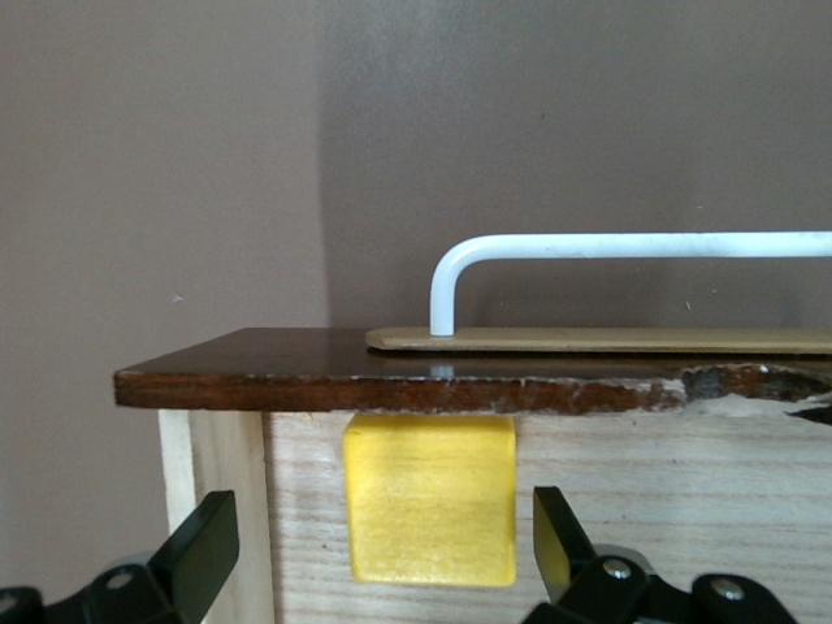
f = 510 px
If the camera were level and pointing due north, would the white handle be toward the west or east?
east

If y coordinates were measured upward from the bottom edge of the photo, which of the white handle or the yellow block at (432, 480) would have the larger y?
the white handle

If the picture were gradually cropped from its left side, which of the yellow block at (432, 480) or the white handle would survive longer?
the white handle

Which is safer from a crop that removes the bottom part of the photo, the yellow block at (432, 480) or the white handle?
the white handle

